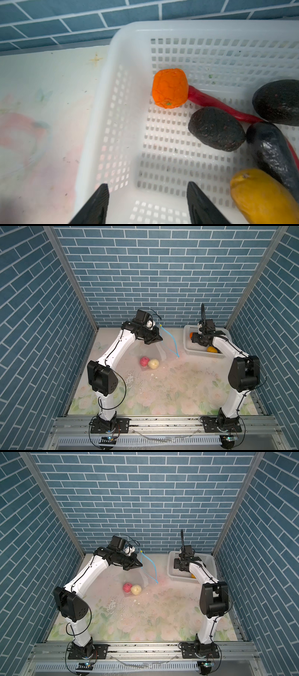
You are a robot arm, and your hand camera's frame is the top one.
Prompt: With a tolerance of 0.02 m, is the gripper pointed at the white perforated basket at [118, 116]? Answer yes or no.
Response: no

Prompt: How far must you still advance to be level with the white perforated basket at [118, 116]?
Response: 0.098 m

